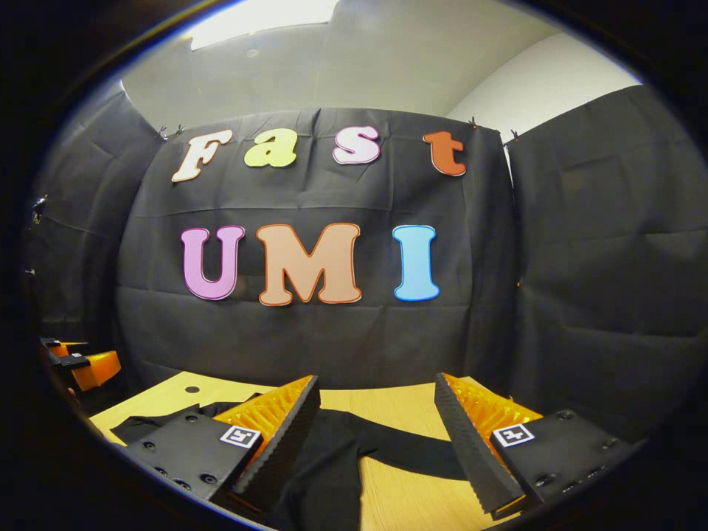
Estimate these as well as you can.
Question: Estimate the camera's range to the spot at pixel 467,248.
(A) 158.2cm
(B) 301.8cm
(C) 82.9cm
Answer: C

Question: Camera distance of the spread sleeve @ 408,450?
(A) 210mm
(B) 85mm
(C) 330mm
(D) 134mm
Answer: C

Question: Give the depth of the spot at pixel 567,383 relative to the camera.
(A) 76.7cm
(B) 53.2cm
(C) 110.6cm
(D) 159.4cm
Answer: B

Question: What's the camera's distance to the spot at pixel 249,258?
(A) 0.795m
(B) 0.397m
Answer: A

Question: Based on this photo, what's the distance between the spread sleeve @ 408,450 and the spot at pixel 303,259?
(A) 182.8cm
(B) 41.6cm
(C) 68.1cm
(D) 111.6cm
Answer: C

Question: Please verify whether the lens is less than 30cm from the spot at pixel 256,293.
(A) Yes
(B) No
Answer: B

